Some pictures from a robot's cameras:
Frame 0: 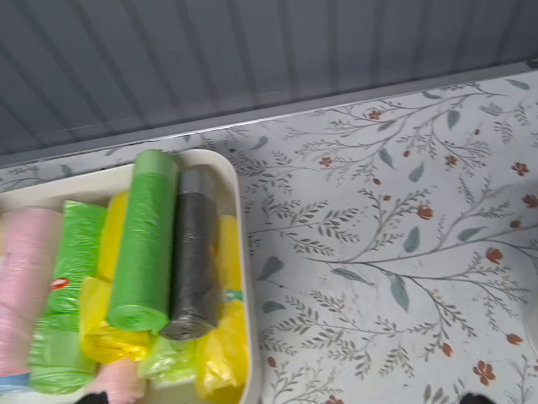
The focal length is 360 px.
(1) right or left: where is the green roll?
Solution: left
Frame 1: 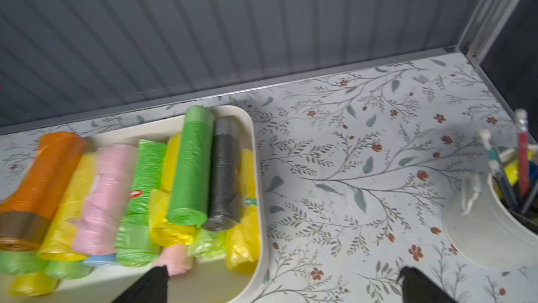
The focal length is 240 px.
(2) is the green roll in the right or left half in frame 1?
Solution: left
